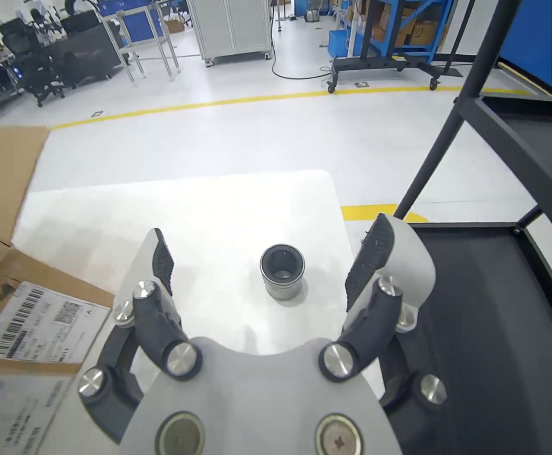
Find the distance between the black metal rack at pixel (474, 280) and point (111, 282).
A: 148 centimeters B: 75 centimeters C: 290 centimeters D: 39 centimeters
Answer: B
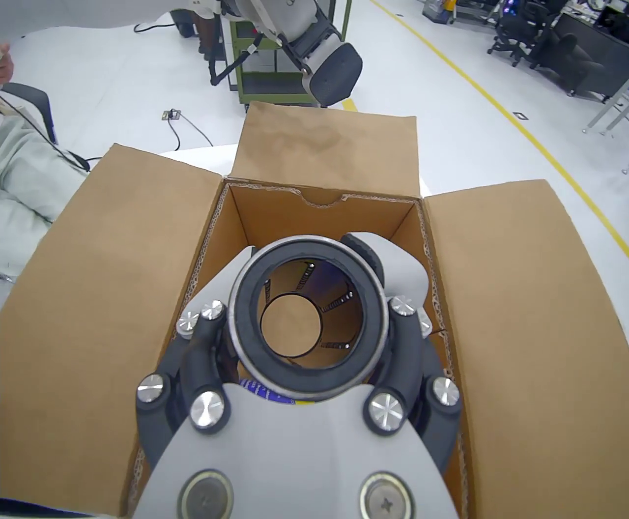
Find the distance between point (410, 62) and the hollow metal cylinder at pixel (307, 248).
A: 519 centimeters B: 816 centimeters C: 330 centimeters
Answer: C
